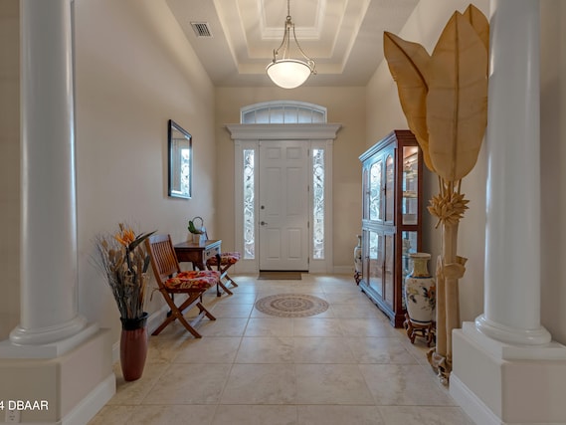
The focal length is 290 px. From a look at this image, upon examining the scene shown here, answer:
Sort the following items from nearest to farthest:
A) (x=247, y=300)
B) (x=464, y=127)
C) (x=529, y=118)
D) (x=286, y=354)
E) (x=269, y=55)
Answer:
(x=529, y=118)
(x=464, y=127)
(x=286, y=354)
(x=247, y=300)
(x=269, y=55)

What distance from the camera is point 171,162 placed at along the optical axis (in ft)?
10.4

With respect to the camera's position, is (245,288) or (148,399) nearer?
(148,399)

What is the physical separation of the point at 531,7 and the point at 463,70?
1.21 ft

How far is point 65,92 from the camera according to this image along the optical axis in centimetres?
157

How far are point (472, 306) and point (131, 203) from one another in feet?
9.00

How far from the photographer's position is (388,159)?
297 cm

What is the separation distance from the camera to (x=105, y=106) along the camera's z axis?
2.10m

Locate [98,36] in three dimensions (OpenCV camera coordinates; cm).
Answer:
(-128, -122, 203)

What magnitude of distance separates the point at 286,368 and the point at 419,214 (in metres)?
1.79

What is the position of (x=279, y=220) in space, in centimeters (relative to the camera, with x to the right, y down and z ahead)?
(-7, 14, 512)

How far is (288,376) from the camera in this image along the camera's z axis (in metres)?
1.94

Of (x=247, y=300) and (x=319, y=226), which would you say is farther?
(x=319, y=226)

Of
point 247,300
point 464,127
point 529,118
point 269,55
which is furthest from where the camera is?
point 269,55

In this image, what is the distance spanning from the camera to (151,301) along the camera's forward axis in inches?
109

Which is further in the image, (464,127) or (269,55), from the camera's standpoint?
(269,55)

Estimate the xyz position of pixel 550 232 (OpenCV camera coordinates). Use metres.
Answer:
(1.40, 0.10, 1.50)

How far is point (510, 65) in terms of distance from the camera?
57.5 inches

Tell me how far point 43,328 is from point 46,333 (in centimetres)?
3

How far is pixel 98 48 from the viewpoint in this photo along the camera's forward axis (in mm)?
2032

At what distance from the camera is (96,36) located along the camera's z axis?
79.2 inches

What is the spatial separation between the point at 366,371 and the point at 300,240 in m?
3.20

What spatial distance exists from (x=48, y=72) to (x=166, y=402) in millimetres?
1911
